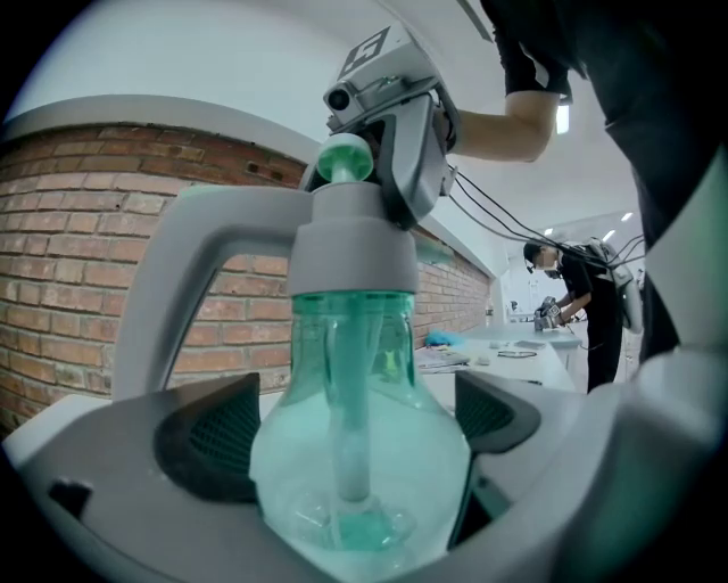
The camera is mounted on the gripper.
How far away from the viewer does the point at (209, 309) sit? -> 311 millimeters.
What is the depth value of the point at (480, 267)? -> 1752 millimeters.
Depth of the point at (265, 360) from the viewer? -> 379 millimeters.
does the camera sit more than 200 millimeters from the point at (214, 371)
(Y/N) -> Y.
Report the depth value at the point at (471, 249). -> 1257 millimeters.
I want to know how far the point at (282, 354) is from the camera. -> 410 millimeters.
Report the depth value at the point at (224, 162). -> 335 millimeters.
